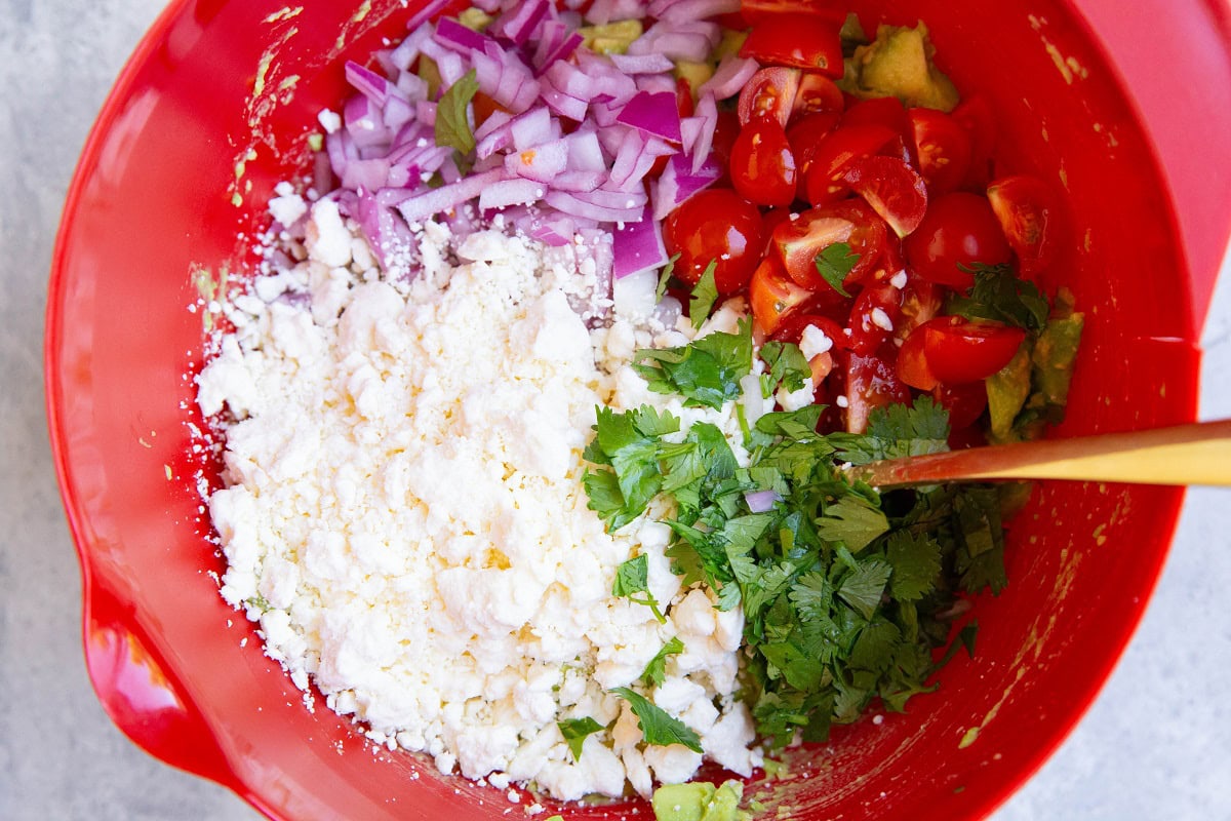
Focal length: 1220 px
Q: Measured side to side, is the crumbled feta cheese at (460, 506) larger than 30 cm? Return a boolean.
A: False
Q: Do you know how wide the green avocado piece at (900, 69) is?
A: Around 1.9 cm
Q: What is the true length of the halved cherry tomato at (955, 351), not its size in pixels?
A: Around 2.9 cm
